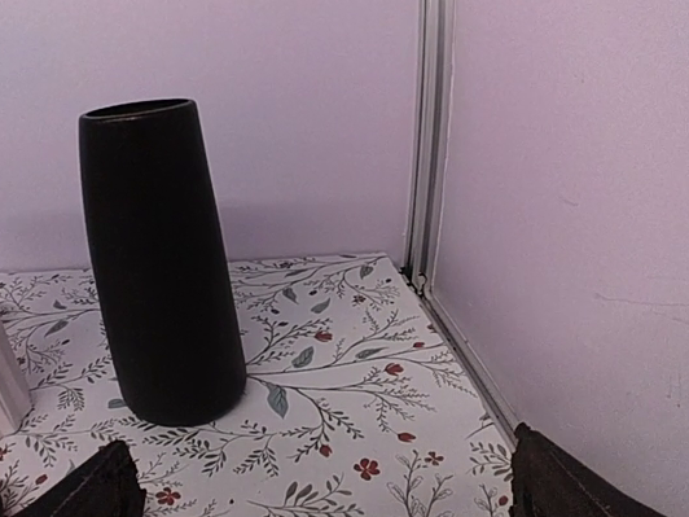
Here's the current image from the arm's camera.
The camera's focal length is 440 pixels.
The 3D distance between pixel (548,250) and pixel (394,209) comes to 0.25m.
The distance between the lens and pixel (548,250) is 0.32m.
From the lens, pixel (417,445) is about 0.28m away.
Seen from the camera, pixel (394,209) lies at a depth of 0.54m.
